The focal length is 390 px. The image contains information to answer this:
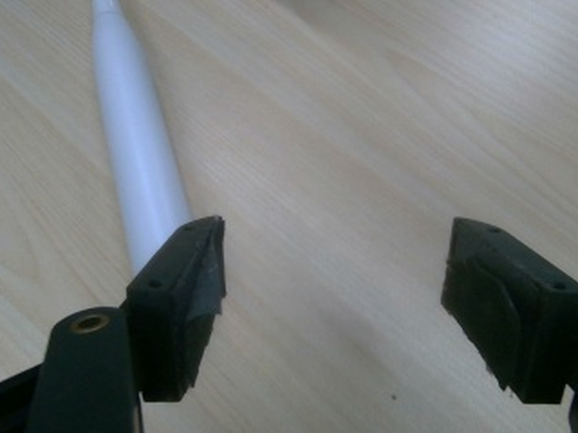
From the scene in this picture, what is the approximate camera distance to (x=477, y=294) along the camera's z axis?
82 mm

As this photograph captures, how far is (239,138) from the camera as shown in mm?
182

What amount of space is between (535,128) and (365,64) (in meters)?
0.087

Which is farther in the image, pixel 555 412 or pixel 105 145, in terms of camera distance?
pixel 105 145

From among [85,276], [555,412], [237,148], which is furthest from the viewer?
[237,148]

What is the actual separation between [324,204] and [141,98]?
0.091 m

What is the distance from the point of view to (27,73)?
198 mm

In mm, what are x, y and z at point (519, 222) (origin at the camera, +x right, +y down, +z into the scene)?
(99, 3, 165)

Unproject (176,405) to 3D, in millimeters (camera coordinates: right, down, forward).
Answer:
(-40, 68, 142)

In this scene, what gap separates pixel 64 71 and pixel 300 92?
119 mm

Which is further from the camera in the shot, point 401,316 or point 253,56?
point 253,56

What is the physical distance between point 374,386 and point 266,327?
45mm

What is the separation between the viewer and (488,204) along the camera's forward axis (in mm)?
168

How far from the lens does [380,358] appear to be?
0.478 ft

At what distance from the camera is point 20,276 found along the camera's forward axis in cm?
16.0

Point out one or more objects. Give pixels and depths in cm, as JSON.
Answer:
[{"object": "toothbrush handle", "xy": [138, 145], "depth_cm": 15.9}]

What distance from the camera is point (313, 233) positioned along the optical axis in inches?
6.47

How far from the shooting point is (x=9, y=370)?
0.482 ft
